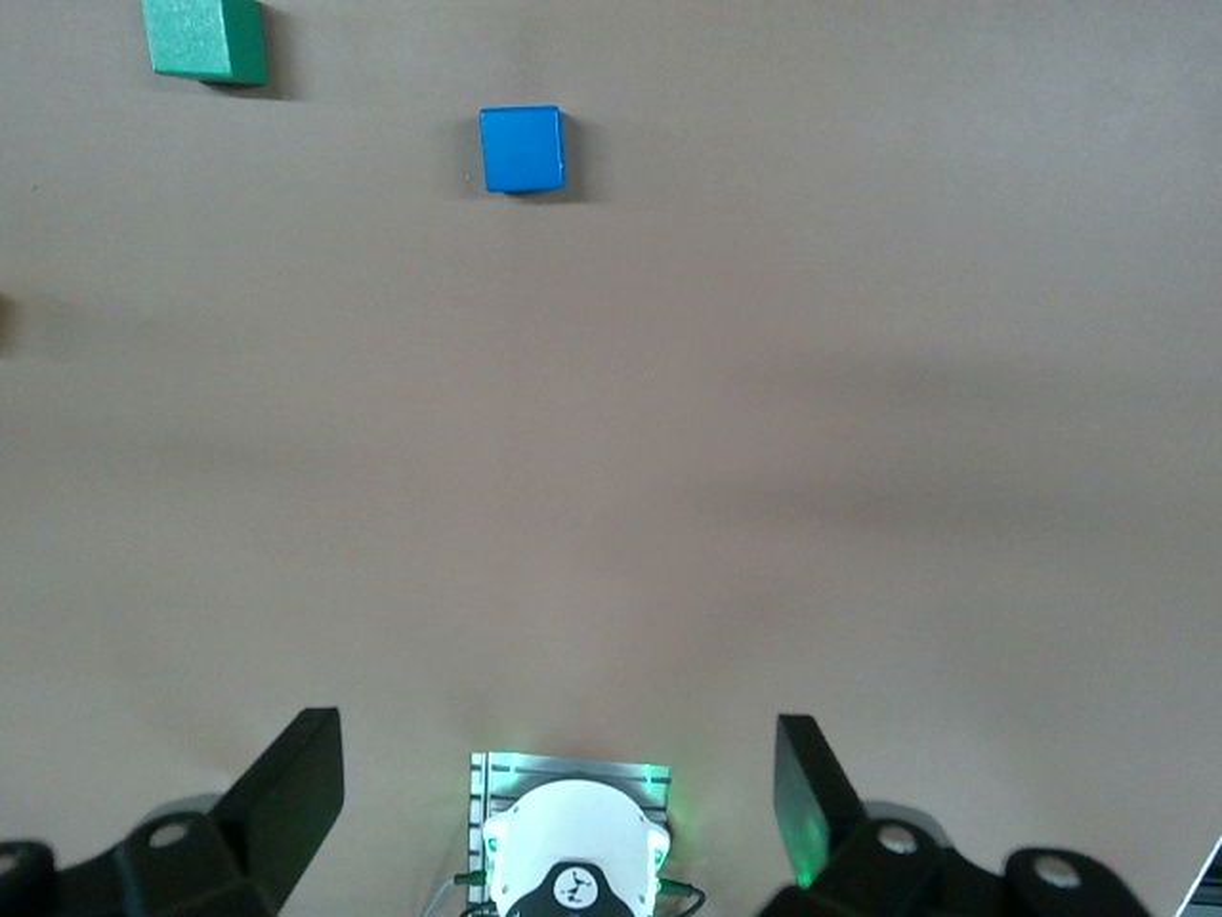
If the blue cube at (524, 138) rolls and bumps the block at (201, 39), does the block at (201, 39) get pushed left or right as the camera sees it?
left
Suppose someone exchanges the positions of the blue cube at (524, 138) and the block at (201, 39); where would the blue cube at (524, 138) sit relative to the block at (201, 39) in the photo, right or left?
left
